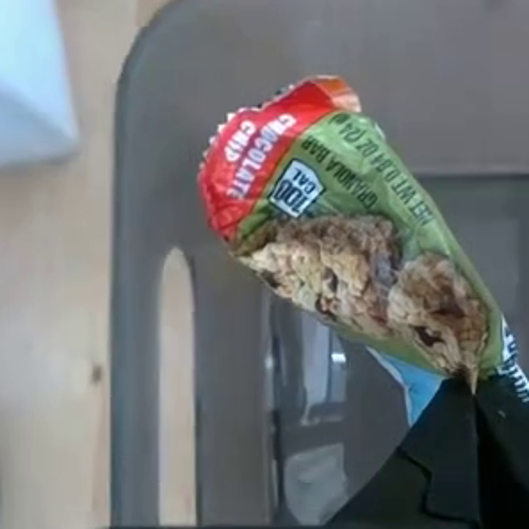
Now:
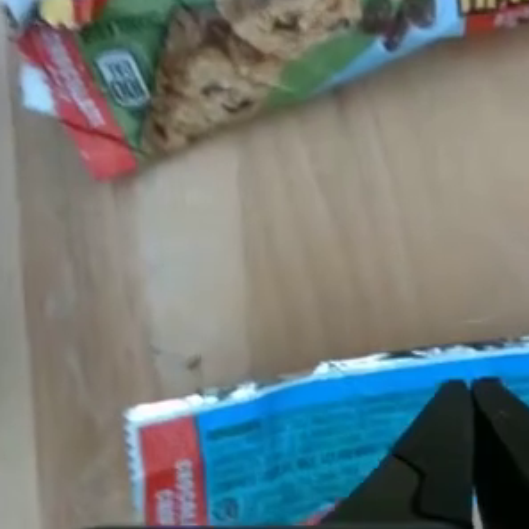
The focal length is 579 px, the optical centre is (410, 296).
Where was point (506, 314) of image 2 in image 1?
out of view
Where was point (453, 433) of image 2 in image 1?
on the gripper
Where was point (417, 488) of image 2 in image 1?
on the gripper
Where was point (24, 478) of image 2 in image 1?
out of view
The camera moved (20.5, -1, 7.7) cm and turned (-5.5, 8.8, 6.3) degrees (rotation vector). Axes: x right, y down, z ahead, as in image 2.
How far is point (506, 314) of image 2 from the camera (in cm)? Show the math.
Match in image 1: out of view, so can't triangulate
Depth by eye ≈ 14.8 cm
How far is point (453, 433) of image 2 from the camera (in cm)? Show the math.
Match in image 1: it moves with the camera, so can't triangulate
Depth by eye ≈ 8.0 cm
